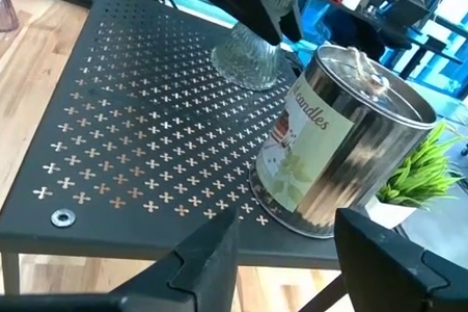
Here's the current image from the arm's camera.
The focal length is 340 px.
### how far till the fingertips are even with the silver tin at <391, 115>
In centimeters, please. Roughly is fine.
6 centimeters more.

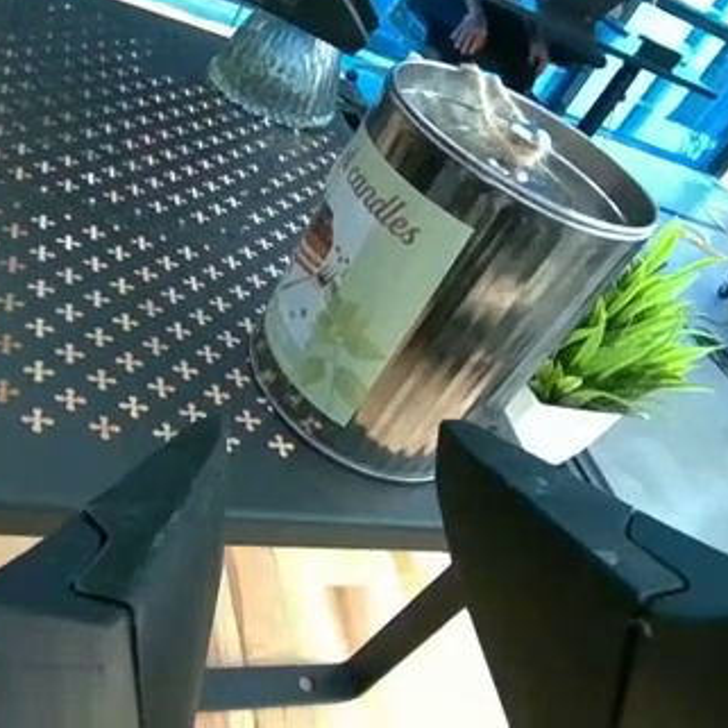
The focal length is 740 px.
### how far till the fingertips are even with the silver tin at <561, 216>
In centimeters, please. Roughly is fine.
6 centimeters more.

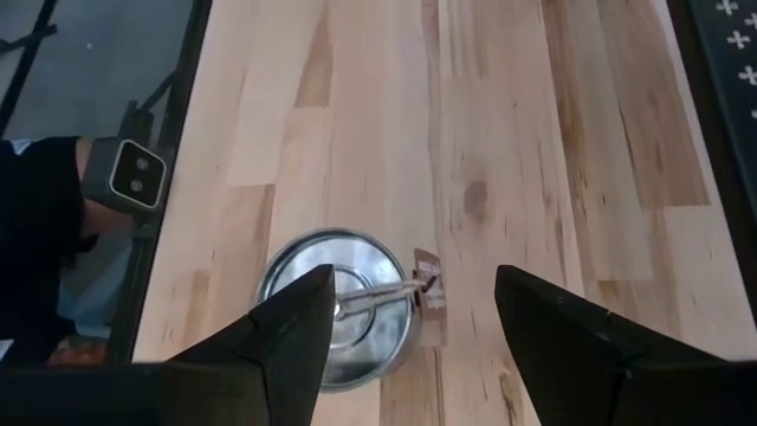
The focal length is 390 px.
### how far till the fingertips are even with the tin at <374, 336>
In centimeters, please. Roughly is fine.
5 centimeters more.

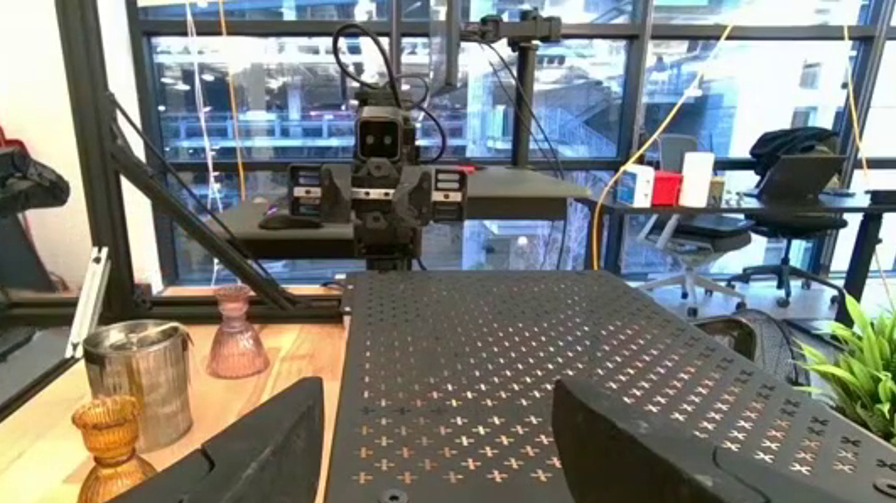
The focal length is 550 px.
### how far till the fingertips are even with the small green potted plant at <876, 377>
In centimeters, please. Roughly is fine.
20 centimeters more.

